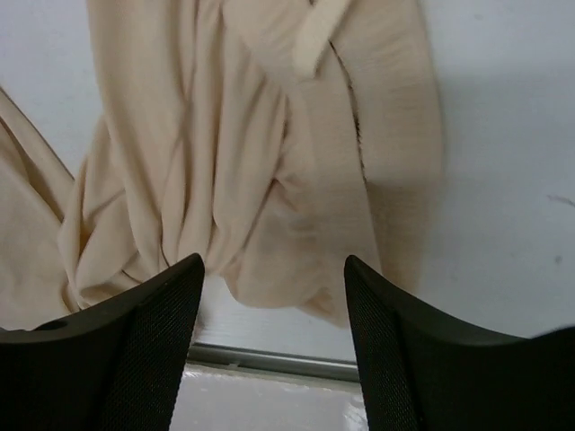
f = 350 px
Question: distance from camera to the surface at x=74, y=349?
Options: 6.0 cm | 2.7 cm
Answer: 6.0 cm

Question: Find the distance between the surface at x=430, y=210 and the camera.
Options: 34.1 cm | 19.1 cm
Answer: 19.1 cm

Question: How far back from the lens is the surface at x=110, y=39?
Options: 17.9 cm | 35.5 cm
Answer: 17.9 cm

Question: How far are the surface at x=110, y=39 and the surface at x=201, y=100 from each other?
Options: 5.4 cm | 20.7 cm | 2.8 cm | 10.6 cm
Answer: 5.4 cm

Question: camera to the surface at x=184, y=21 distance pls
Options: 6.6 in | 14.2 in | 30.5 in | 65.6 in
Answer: 6.6 in

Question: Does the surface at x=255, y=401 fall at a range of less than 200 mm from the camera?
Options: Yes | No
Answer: No

